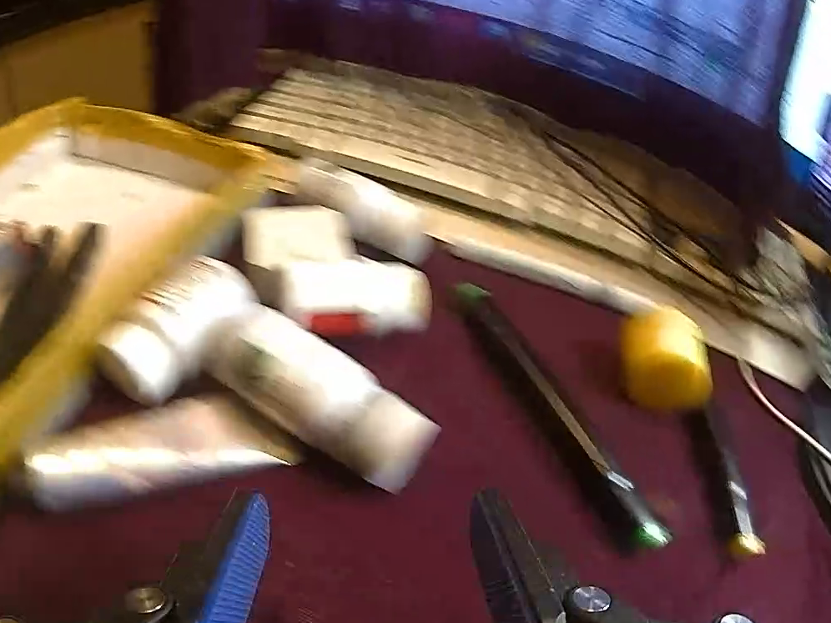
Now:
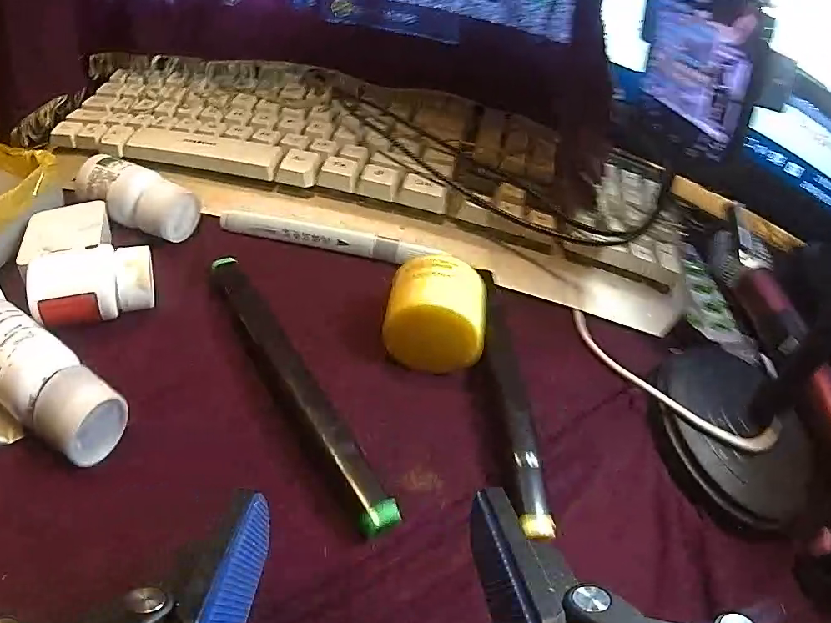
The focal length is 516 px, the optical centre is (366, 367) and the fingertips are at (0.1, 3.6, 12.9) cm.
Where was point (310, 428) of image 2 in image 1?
[585, 458]
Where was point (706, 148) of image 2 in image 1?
out of view
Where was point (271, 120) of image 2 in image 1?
[474, 147]
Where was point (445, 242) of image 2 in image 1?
[645, 290]
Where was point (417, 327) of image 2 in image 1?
[663, 372]
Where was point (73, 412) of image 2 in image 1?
[395, 438]
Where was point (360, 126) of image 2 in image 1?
[562, 167]
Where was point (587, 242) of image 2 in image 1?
[750, 299]
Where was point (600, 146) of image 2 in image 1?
[765, 215]
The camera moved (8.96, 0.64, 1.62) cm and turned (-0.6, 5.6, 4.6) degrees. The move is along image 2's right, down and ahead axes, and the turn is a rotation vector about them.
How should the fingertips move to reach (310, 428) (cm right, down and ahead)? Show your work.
In image 1: (585, 458)
Lens distortion: too large to triangulate
Depth by eye ≈ 17.4 cm
Right of the camera = (x − centre x) × depth / focal length = (310 − 366) × 17.4 / 516 = -1.9 cm
Down from the camera = (y − centre y) × depth / focal length = (428 − 367) × 17.4 / 516 = 2.1 cm
From the fingertips = (right, down, depth) − fingertips = (-1.9, 2.1, 17.4) − (0.1, 3.6, 12.9) = (-2.0, -1.5, 4.5) cm
If I closed now, would that point be between the fingertips? no
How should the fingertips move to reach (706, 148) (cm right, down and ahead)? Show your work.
In image 1: out of view, so can't triangulate
Depth by eye ≈ 16.4 cm
Right of the camera ≈ 14.0 cm
Down from the camera ≈ -9.0 cm
From the fingertips = (right, down, depth) − fingertips = (14.0, -9.0, 16.4) − (0.1, 3.6, 12.9) = (13.9, -12.6, 3.5) cm
If I closed now, would that point be between the fingertips? no
